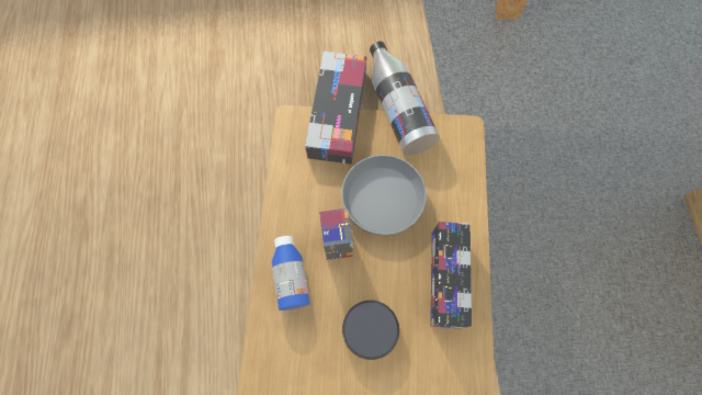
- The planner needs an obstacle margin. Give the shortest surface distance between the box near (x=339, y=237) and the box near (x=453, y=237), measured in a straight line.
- 0.128 m
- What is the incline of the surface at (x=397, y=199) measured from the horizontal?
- 0°
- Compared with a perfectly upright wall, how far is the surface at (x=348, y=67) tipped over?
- 90°
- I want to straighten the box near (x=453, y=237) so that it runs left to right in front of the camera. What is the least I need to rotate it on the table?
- 86°
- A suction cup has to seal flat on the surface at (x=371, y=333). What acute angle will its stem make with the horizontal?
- 90°
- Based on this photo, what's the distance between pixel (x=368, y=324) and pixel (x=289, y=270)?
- 0.142 m
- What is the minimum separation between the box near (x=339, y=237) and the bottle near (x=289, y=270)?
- 0.037 m
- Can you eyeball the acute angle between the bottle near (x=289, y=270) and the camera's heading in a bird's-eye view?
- 12°
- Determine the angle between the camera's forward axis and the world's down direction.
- 20°
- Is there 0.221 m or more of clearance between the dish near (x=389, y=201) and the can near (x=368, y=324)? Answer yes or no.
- no
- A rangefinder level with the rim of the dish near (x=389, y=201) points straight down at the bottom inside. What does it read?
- 0.028 m
